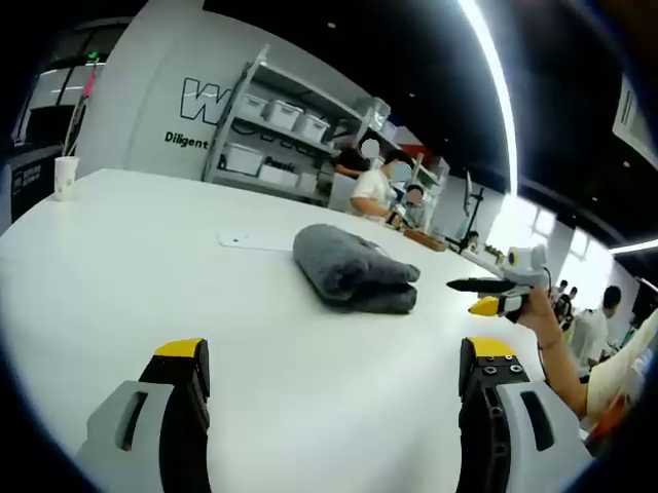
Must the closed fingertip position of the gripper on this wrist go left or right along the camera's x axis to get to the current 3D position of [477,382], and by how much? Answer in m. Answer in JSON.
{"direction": "right", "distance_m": 0.064}

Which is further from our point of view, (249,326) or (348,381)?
(249,326)

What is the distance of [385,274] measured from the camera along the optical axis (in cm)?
29.2

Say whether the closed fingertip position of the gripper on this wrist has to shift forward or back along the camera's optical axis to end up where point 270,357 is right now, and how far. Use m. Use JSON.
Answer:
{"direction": "forward", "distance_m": 0.036}

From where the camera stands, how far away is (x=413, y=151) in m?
4.202

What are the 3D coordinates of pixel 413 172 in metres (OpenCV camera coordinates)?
(1.413, -1.303, 3.494)

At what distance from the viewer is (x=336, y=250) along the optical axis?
27.8 centimetres

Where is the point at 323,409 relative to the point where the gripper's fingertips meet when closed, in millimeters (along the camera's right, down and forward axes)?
(-5, 70, 3)

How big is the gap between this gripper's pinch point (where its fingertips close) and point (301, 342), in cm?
8.5

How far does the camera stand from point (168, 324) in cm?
13.7

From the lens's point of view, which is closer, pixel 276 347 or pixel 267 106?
pixel 276 347

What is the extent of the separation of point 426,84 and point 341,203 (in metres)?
2.254

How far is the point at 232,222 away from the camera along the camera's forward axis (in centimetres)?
43.8

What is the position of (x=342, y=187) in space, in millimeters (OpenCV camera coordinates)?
(80, -497, 1800)

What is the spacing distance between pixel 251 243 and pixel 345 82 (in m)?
3.372

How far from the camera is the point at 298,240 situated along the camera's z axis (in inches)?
13.51

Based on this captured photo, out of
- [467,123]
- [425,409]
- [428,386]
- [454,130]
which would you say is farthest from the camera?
[454,130]

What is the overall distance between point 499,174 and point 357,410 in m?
5.522

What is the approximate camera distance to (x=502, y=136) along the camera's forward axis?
8.027 ft

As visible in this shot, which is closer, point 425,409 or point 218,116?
point 425,409

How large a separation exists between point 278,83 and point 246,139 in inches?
29.63

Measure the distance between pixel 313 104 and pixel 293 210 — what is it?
2190 mm

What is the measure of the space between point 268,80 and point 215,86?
613 mm

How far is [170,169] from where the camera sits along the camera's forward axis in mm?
1754

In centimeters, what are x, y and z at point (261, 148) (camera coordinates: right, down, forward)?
(-87.3, -119.0, 236.4)

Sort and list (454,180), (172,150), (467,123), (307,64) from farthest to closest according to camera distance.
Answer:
(454,180) → (467,123) → (307,64) → (172,150)

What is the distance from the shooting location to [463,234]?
192.8 cm
